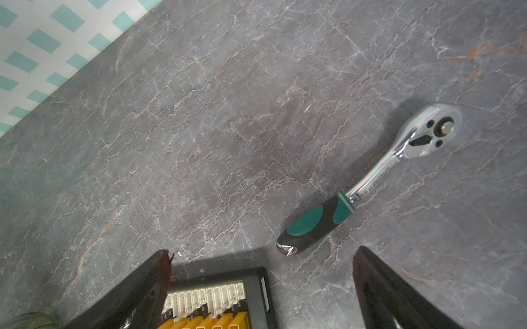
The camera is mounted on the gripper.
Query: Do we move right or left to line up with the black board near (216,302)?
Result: Left.
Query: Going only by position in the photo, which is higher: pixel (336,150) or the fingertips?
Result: Pixel (336,150).
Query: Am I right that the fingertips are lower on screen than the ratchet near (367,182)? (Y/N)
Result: Y.
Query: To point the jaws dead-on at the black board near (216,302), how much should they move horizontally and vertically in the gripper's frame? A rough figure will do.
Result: Left 3 cm, down 7 cm.
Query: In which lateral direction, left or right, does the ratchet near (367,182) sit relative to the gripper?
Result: Right.
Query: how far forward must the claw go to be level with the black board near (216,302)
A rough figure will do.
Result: ~2 cm.
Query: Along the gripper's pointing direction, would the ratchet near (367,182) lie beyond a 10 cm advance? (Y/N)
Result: N.
